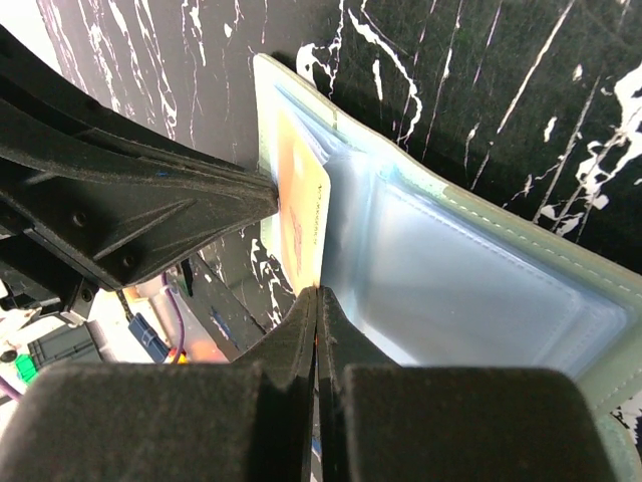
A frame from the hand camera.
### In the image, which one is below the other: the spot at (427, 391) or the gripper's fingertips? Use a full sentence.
In the image, the spot at (427, 391) is below the gripper's fingertips.

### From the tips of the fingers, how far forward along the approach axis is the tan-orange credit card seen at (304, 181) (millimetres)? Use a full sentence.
The approach-axis offset between the TCP and the tan-orange credit card seen at (304, 181) is 26 mm.

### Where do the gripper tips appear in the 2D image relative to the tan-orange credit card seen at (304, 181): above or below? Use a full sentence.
In the 2D image, the gripper tips are below the tan-orange credit card seen at (304, 181).

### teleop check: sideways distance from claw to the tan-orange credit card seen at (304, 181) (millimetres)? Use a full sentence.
Relative to the jaws, the side-to-side position of the tan-orange credit card seen at (304, 181) is 5 mm to the left.

